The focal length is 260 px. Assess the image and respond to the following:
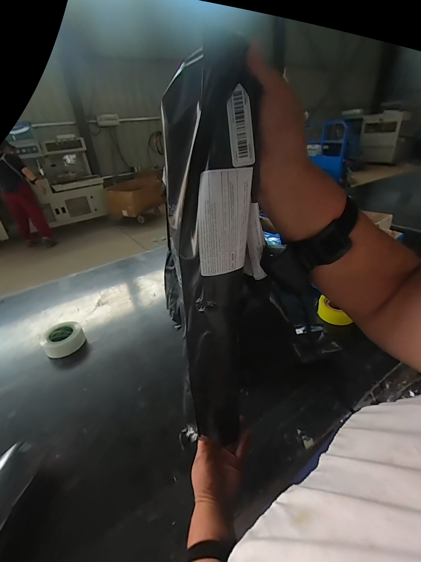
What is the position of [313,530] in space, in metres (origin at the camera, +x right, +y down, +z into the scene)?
(0.081, 0.197, 0.207)

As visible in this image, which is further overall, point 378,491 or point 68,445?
point 68,445

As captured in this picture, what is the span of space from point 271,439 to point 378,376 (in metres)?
0.33

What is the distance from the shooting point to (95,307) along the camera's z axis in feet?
3.49

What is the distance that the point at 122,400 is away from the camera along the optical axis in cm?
68.6

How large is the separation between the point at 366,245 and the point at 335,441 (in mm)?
213

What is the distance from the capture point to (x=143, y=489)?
51.6 centimetres

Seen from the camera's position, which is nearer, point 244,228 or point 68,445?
point 244,228

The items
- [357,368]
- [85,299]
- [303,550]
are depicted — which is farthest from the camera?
[85,299]

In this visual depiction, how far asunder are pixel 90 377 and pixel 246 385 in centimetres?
47.3

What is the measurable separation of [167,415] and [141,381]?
0.13 meters

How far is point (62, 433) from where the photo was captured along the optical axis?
0.61m

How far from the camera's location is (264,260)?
0.909 ft

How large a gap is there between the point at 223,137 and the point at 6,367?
3.269 feet

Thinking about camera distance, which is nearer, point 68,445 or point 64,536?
point 64,536

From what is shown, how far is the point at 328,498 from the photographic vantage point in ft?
0.72

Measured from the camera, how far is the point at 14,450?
52.0cm

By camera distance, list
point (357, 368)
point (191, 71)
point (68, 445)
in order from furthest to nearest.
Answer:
point (357, 368)
point (68, 445)
point (191, 71)

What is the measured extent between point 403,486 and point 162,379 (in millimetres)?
606

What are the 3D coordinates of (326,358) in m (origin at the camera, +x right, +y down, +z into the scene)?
(0.312, 0.207, 0.703)

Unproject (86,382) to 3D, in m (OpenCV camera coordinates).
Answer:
(-0.355, 0.290, 0.749)

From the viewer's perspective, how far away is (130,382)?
0.73 m

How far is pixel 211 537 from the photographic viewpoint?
347mm
